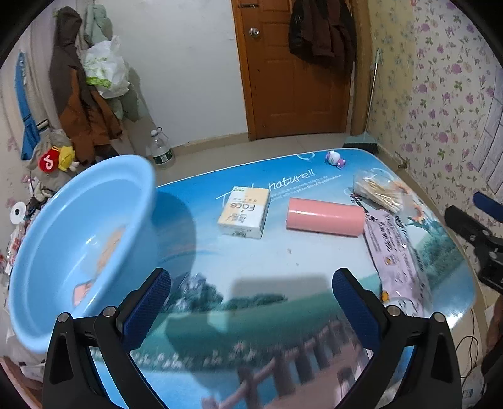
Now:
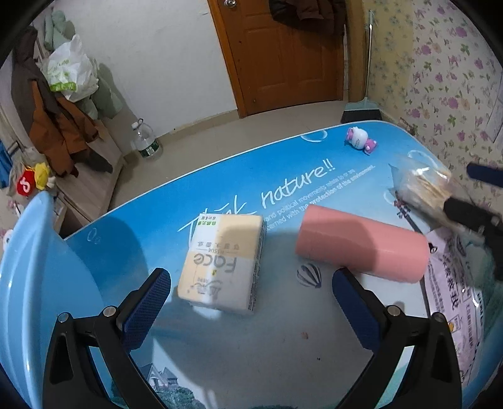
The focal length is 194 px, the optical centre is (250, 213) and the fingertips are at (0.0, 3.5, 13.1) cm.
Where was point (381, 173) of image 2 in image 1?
[346, 179]
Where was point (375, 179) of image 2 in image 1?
[340, 182]
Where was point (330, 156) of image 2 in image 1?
[314, 168]
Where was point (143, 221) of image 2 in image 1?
[186, 194]
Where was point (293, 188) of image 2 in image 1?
[287, 182]
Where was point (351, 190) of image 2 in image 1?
[323, 187]
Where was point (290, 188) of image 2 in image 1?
[286, 182]
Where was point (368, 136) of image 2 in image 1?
[340, 157]
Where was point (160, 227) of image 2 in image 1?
[200, 197]
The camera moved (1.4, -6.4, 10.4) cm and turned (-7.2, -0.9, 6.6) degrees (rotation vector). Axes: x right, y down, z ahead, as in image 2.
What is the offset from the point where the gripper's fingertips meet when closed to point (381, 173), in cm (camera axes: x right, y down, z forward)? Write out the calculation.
Match in image 1: (346, 179)
Lens distortion: too large to triangulate
Depth by eye ≈ 15.8 cm
Right of the camera ≈ 12.9 cm
Down from the camera ≈ -4.0 cm
Offset = (right, down, depth) − fingertips = (12.9, -4.0, 15.8) − (0.0, 3.5, 13.1) = (12.9, -7.5, 2.7) cm
Between the fingers? no
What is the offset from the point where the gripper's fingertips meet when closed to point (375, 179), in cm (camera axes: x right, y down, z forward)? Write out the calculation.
Match in image 1: (340, 182)
Lens distortion: too large to triangulate
Depth by eye ≈ 15.5 cm
Right of the camera ≈ 11.8 cm
Down from the camera ≈ -3.2 cm
Offset = (right, down, depth) − fingertips = (11.8, -3.2, 15.5) − (0.0, 3.5, 13.1) = (11.8, -6.7, 2.4) cm
Between the fingers? no
